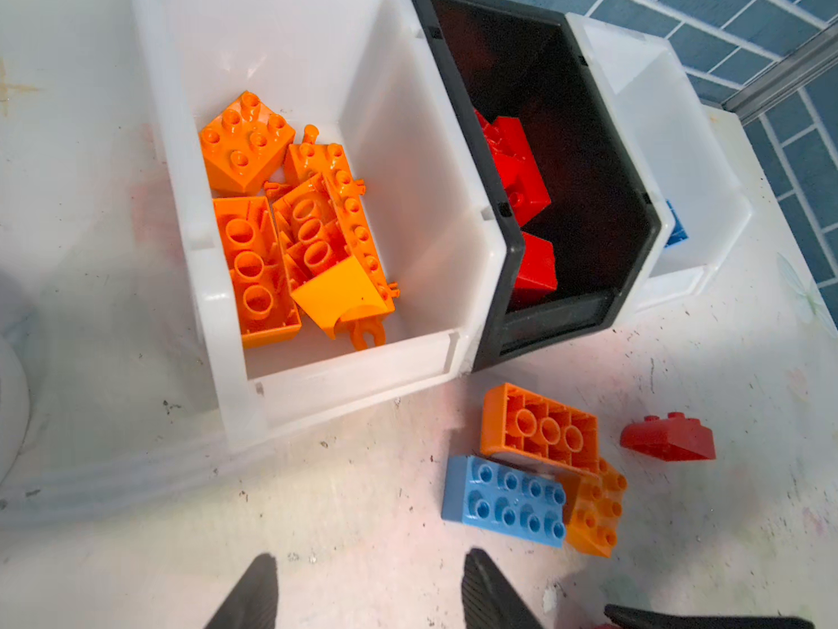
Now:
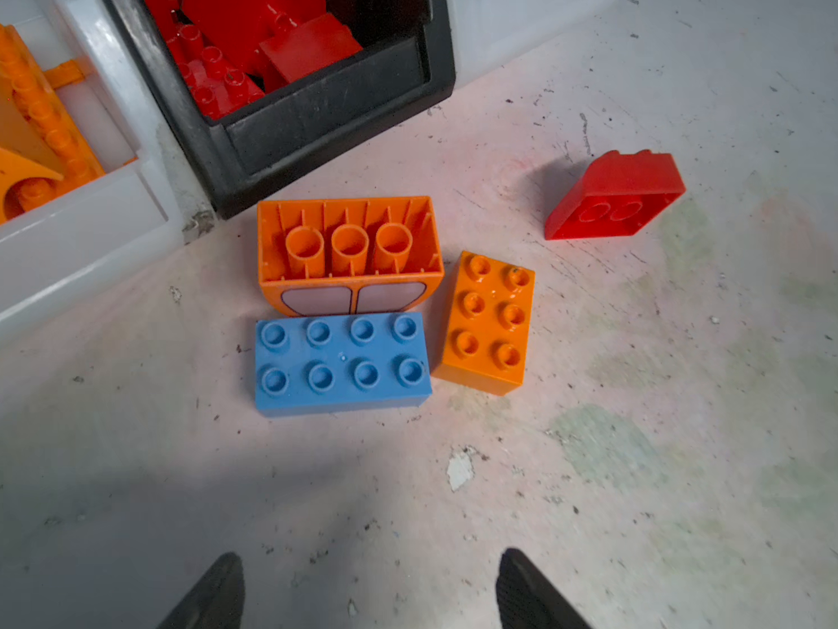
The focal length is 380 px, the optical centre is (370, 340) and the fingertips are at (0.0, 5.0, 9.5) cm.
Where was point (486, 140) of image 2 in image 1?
[597, 355]
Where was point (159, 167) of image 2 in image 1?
[469, 341]
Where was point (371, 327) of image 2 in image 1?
[539, 489]
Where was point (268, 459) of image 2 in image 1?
[439, 553]
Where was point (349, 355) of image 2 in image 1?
[522, 503]
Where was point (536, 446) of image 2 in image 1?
[594, 596]
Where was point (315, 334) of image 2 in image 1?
[509, 483]
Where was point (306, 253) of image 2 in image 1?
[525, 430]
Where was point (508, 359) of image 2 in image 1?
[607, 537]
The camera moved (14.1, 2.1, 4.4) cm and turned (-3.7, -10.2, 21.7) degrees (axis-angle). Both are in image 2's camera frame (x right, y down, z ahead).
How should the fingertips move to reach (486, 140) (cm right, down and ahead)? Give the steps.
Match in image 1: (597, 355)
Lens distortion: small
With the camera's turn undone = (597, 355) rotated by (3.7, 10.2, -21.7) degrees = (684, 220)
Shift in x = 684 − 486 = 198 px
Pixels from centre = 684 − 370 = 314 px
Depth = (focal length × move right − pixels from centre × move ahead) ÷ shift = (380 × 14.1 − 314 × 4.4) ÷ 198 = (5358 − 1381.6) ÷ 198 = 3976.4 ÷ 198 = 20.1 cm
Right of the camera ≈ 6.2 cm
Down from the camera ≈ -10.0 cm
Offset = (right, down, depth) − fingertips = (6.2, -10.0, 20.1) − (0.0, 5.0, 9.5) = (6.2, -15.0, 10.6) cm
If I closed now, would that point be between the fingertips? no
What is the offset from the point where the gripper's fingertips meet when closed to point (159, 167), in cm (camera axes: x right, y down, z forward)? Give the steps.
Match in image 1: (469, 341)
Lens distortion: small
With the camera's turn undone = (469, 341) rotated by (3.7, 10.2, -21.7) degrees = (533, 264)
Shift in x = 533 − 159 = 374 px
Pixels from centre = 533 − 370 = 163 px
Depth = (focal length × move right − pixels from centre × move ahead) ÷ shift = (380 × 14.1 − 163 × 4.4) ÷ 374 = (5358 − 717.2) ÷ 374 = 4640.8 ÷ 374 = 12.4 cm
Right of the camera ≈ -6.9 cm
Down from the camera ≈ -5.3 cm
Offset = (right, down, depth) − fingertips = (-6.9, -5.3, 12.4) − (0.0, 5.0, 9.5) = (-6.9, -10.3, 2.9) cm
If I closed now, would that point be between the fingertips? no
